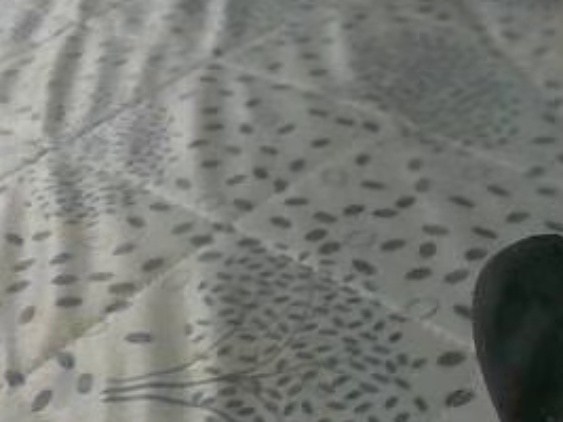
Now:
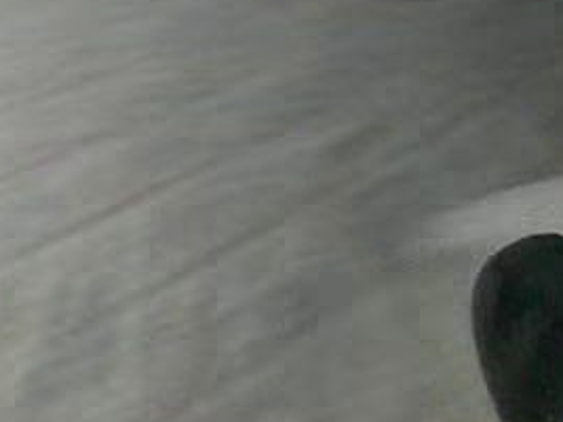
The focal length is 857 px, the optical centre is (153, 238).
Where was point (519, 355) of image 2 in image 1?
on the gripper
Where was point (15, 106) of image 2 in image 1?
out of view
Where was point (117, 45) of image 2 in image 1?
out of view
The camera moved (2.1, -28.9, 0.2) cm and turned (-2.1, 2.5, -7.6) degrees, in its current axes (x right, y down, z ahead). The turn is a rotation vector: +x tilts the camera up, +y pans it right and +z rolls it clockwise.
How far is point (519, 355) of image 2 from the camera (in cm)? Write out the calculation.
Same point in image 1: it moves with the camera, so can't triangulate
Depth ≈ 9.1 cm
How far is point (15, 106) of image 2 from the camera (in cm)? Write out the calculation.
Same point in image 1: out of view, so can't triangulate
Depth ≈ 80.1 cm
